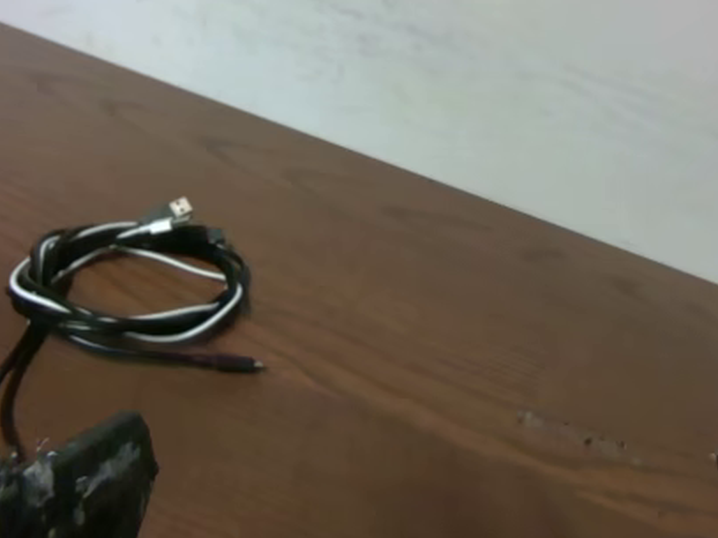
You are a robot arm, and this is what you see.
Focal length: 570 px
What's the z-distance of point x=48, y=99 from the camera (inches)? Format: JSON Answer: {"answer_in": 22.8}
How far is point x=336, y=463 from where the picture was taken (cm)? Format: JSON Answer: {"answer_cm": 29.6}
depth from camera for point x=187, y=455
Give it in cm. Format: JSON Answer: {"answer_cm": 28.5}
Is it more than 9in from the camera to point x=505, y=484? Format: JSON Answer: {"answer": true}
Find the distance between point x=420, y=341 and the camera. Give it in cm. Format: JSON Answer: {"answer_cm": 39.0}
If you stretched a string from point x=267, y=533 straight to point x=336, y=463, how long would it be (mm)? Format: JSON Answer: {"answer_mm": 50}
